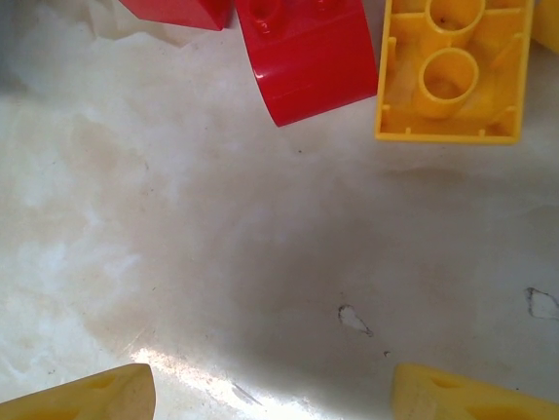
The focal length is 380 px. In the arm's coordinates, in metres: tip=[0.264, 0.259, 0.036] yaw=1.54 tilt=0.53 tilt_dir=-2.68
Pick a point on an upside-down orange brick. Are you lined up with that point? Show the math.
Upside-down orange brick: at (452, 68)
Spot straight below the gripper: (296, 352)
Error right in the image ≈ 0.043 m
Error up in the image ≈ 0.076 m
Image right, in the arm's axes = (cos(yaw), sin(yaw)) = (cos(1.54), sin(1.54)) = (0.031, 1.000)
Image up, in the arm's axes = (-sin(yaw), cos(yaw)) = (-1.000, 0.031)
Move = error right × image right + error up × image up = 0.043 × (0.031, 1.000) + 0.076 × (-1.000, 0.031) = (-0.075, 0.045) m
Goal = tip + move = (0.264, 0.259) + (-0.075, 0.045) = (0.189, 0.304) m
Distance to move = √((-0.075)² + 0.045²) = 0.087 m
Lined up (within 0.02 m)? 0.087 ≥ 0.02, so no
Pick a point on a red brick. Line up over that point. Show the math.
Red brick: at (311, 53)
Spot straight below the gripper: (296, 352)
Error right in the image ≈ 0.008 m
Error up in the image ≈ 0.083 m
Image right, in the arm's axes = (cos(yaw), sin(yaw)) = (cos(1.54), sin(1.54)) = (0.031, 1.000)
Image up, in the arm's axes = (-sin(yaw), cos(yaw)) = (-1.000, 0.031)
Move = error right × image right + error up × image up = 0.008 × (0.031, 1.000) + 0.083 × (-1.000, 0.031) = (-0.083, 0.011) m
Goal = tip + move = (0.264, 0.259) + (-0.083, 0.011) = (0.181, 0.270) m
Distance to move = √((-0.083)² + 0.011²) = 0.084 m
Lined up already (within 0.02 m)? 0.084 ≥ 0.02, so no
